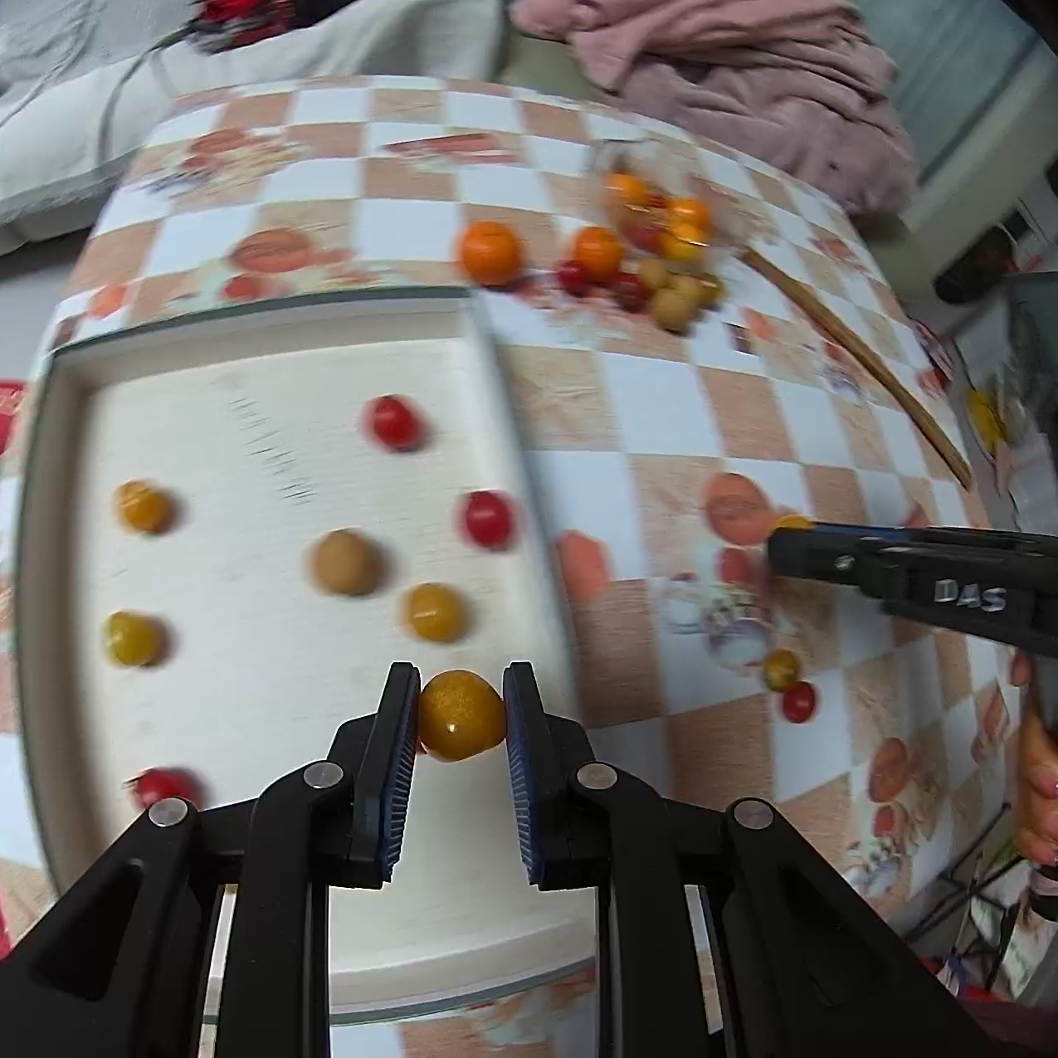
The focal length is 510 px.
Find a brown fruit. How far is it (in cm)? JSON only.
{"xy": [343, 558], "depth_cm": 17.9}
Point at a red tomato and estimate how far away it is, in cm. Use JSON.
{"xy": [487, 516], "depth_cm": 19.8}
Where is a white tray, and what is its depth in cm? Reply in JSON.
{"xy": [238, 407], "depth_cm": 21.2}
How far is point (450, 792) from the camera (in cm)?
18.1
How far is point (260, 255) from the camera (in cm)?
24.5
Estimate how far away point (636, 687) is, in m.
0.209
